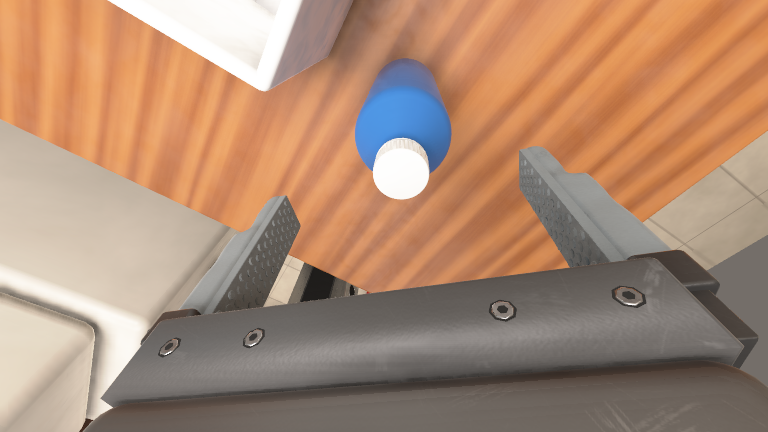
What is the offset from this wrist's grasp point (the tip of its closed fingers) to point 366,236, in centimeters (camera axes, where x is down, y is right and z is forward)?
(4.7, -3.7, 37.7)

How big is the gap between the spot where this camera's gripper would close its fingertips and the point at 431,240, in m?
0.383

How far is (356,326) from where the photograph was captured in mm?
62

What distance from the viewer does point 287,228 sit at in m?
0.150

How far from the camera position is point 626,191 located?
45.3 centimetres

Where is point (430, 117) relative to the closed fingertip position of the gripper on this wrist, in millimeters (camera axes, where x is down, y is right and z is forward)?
(-60, 26, 77)

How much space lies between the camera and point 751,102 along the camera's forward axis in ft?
1.242

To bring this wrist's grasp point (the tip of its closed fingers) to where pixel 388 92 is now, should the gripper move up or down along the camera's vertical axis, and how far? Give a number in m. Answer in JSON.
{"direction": "up", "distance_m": 0.080}

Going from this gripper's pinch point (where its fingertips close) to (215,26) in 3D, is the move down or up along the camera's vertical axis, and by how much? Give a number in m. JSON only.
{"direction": "up", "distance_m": 0.125}

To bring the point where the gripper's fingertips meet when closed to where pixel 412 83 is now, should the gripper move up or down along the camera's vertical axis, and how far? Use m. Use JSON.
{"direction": "up", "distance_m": 0.092}

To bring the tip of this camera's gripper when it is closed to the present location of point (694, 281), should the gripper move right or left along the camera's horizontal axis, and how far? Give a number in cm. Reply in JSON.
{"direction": "right", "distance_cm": 5.7}

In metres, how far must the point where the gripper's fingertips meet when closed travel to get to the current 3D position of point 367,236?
0.381

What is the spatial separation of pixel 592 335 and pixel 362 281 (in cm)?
55.3

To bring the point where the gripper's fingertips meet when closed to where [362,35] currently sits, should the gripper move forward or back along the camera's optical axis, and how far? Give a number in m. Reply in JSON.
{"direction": "forward", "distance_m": 0.214}

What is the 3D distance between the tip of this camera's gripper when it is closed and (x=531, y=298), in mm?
100

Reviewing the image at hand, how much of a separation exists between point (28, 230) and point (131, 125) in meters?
0.657

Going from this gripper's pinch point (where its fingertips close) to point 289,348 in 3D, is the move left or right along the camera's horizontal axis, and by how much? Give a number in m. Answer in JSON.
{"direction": "left", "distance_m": 0.026}

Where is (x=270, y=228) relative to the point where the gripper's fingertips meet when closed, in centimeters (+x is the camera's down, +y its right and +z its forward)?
(1.7, -5.7, -1.6)

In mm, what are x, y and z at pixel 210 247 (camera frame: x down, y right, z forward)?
(105, -580, 1044)

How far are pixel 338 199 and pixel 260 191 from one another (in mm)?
124
